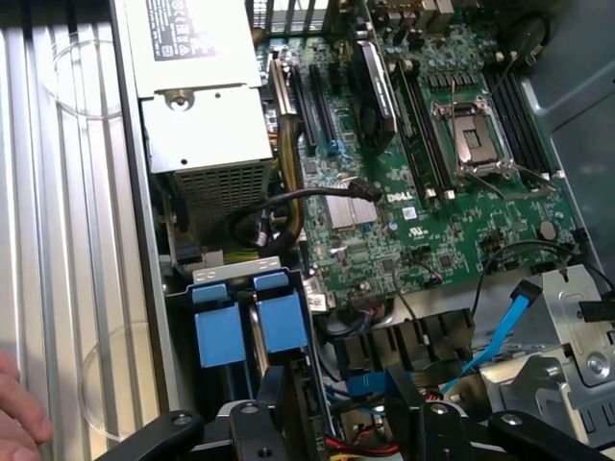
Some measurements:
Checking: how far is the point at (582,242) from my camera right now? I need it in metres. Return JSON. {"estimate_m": 0.397}
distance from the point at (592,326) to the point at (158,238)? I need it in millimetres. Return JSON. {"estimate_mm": 313}
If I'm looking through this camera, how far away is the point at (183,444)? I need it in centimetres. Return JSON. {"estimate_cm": 8.7}
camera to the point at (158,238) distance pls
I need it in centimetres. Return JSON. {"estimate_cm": 19.3}
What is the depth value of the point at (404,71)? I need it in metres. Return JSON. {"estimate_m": 0.400}
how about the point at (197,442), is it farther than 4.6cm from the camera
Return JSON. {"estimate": true}
